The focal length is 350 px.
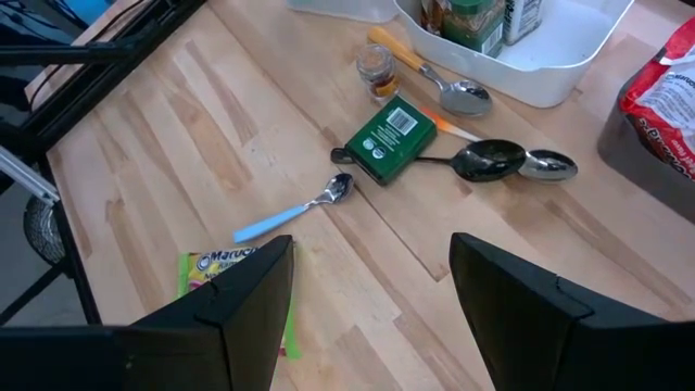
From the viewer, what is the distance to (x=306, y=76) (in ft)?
1.522

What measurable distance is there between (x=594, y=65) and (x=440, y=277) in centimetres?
26.3

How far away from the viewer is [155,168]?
1.647 feet

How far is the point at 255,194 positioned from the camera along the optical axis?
1.422 ft

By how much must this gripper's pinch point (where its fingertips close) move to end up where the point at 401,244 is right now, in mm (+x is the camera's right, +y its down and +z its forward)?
(45, 34, 251)

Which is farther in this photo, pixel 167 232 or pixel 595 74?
pixel 167 232

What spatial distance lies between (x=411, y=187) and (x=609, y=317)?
0.316 metres

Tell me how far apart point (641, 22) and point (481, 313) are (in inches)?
16.35

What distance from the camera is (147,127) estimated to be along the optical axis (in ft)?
1.751

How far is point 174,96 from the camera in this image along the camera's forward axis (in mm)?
535

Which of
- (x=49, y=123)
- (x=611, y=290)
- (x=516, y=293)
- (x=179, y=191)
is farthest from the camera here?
(x=49, y=123)

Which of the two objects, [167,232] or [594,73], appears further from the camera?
[167,232]

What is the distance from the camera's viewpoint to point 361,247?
37.3cm

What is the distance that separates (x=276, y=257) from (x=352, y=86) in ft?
1.246

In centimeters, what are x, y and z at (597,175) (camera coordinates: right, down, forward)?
(23.1, -1.7, 32.2)

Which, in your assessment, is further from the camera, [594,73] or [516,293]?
[594,73]

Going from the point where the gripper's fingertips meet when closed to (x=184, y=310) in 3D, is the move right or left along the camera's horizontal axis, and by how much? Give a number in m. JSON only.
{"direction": "left", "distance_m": 0.039}

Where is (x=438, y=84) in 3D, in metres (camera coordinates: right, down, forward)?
(0.104, -0.123, 0.398)

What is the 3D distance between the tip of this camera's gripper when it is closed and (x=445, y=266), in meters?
0.252

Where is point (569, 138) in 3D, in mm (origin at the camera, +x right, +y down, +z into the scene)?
(216, -53, 338)

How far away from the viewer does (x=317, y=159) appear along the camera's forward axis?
1.382ft

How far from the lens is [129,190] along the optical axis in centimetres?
50.6

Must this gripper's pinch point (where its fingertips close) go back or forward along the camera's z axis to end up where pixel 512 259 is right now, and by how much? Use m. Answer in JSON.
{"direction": "back", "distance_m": 0.021}

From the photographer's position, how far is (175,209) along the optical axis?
0.468 metres

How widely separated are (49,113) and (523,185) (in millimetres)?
732

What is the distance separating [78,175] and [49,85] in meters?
0.222

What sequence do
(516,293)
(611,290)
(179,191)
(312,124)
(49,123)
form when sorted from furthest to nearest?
(49,123) → (179,191) → (312,124) → (611,290) → (516,293)
